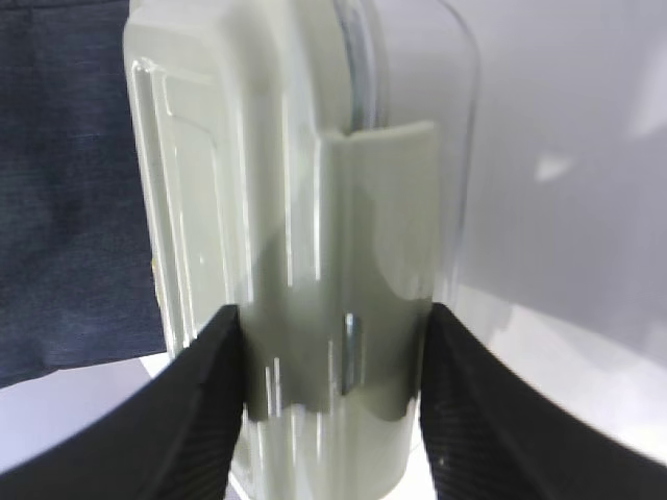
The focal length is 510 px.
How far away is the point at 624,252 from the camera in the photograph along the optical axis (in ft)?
0.34

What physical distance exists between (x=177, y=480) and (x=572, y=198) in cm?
9.3

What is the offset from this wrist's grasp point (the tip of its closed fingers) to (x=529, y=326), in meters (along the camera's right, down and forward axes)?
(0.049, -0.002, 0.007)

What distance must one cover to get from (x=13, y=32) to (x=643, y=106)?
11.04 inches

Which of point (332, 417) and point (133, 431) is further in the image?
point (332, 417)

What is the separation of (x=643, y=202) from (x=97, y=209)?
26.9cm

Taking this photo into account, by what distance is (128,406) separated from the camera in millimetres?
77

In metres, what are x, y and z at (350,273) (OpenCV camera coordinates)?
(0.003, 0.008, 0.095)

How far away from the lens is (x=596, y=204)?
0.11 metres

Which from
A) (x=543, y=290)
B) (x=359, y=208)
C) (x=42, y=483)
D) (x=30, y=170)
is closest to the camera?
(x=42, y=483)

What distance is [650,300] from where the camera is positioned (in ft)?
0.33

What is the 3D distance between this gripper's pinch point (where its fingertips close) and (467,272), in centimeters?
4.6

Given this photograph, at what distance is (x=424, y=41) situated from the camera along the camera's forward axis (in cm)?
13.7

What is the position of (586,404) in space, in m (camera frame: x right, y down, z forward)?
(0.058, 0.040, 0.119)

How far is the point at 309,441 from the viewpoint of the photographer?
113 mm

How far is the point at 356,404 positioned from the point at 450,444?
24 millimetres

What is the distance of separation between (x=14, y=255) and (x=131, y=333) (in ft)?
0.30

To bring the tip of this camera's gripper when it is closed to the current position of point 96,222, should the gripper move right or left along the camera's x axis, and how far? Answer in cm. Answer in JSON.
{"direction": "left", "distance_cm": 13.3}

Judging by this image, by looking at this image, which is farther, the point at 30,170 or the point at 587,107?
the point at 30,170

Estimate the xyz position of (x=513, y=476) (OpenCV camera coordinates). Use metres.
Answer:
(0.021, 0.029, 0.062)

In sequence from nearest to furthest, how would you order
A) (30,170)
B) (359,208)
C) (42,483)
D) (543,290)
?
(42,483) < (359,208) < (543,290) < (30,170)

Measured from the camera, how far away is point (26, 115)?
0.854ft

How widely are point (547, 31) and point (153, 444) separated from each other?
105 millimetres

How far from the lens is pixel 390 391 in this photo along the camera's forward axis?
111 mm

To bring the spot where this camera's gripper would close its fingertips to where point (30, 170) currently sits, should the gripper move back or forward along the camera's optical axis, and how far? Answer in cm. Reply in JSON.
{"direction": "forward", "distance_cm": 14.3}

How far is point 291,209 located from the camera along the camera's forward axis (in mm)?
95

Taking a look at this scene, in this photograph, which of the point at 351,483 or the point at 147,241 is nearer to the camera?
the point at 351,483
